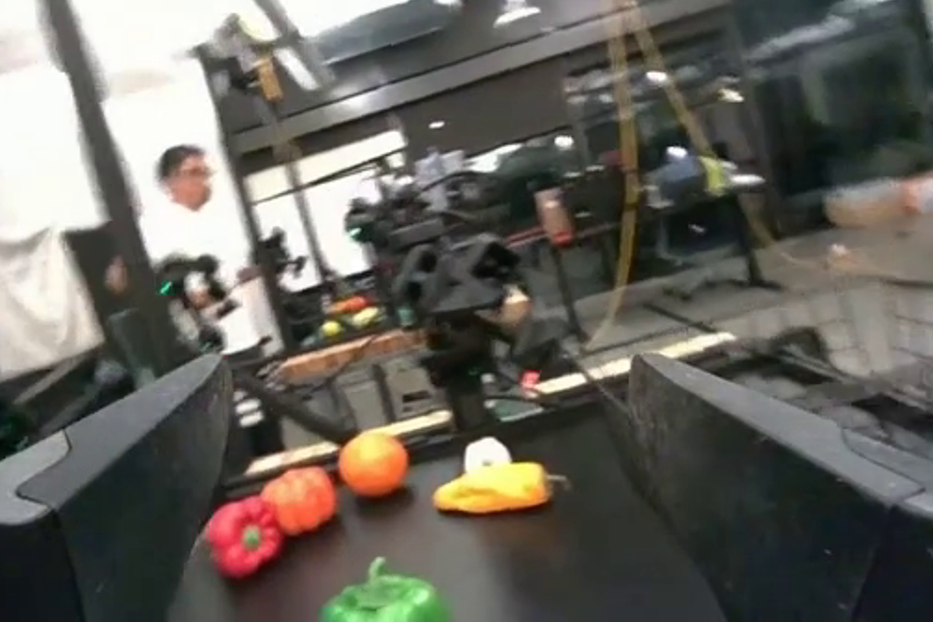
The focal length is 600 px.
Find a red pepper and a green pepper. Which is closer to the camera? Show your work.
Red pepper: at (245, 537), depth ≈ 59.1 cm
Green pepper: at (394, 596), depth ≈ 35.8 cm
Compare the depths: 35.8 < 59.1
Closer: green pepper
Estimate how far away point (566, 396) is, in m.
0.797
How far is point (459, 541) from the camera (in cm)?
54.3
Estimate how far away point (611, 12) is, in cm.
435.0
